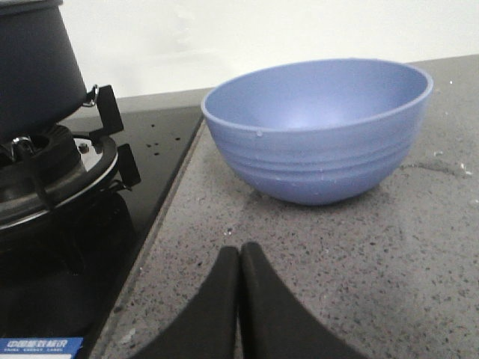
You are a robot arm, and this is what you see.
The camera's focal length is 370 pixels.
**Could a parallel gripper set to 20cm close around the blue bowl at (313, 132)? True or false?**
True.

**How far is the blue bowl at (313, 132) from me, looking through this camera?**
18.6cm.

